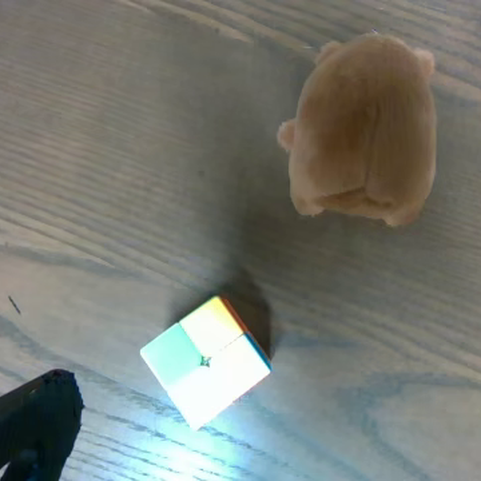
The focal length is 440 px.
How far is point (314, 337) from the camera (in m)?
0.28
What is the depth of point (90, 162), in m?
0.29
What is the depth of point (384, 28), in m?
0.32
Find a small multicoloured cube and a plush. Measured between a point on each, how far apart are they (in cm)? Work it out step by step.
Small multicoloured cube: pixel (205, 358), depth ≈ 22.2 cm
Plush: pixel (357, 139), depth ≈ 22.3 cm
Offset in the image plane ≈ 13.7 cm
Depth offset = 22.3 - 22.2 = 0.1 cm
Straight-line distance = √(offset in the image plane² + depth offset²) = √(13.7² + 0.1²) = 13.7 cm
